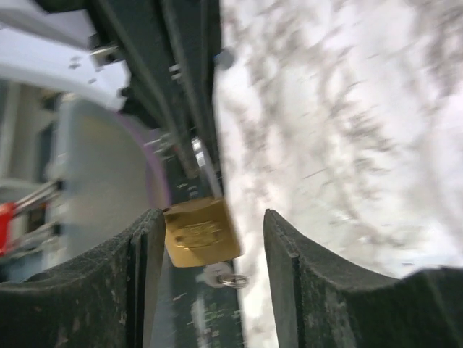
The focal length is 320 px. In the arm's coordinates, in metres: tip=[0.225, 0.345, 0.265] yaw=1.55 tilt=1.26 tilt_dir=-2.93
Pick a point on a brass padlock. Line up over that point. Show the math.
Brass padlock: at (202, 243)
Where the gripper would land: (213, 215)
Error right in the picture ≈ -0.009 m
Error up in the picture ≈ -0.012 m
Picture right, in the arm's axes = (cos(yaw), sin(yaw)) = (cos(1.55), sin(1.55)) = (0.021, 1.000)
Picture up, in the arm's axes = (-sin(yaw), cos(yaw)) = (-1.000, 0.021)
Move = error right × picture right + error up × picture up = -0.009 × (0.021, 1.000) + (-0.012) × (-1.000, 0.021) = (0.012, -0.009) m
New position = tip + move = (0.225, 0.345) + (0.012, -0.009) = (0.237, 0.336) m
Length of the move = √(0.012² + (-0.009)²) = 0.015 m
Already lined up (within 0.02 m)? 0.015 < 0.02, so yes
